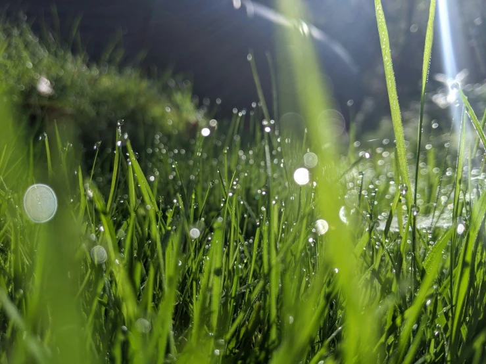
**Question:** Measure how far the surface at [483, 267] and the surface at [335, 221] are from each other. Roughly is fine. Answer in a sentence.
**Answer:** Taking depth into account, the surface at [483, 267] and the surface at [335, 221] are 4 inches apart.

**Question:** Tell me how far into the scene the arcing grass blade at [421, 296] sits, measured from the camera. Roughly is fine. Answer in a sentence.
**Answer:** Seen from the camera, the arcing grass blade at [421, 296] lies at a depth of 7 inches.

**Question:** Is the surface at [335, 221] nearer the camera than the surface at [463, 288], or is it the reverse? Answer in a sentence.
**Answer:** For the surface at [335, 221] versus the surface at [463, 288], closer to the camera is the surface at [335, 221].

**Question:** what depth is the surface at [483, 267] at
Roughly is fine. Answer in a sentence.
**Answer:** From where the picture was taken, the surface at [483, 267] is about 10 inches away.

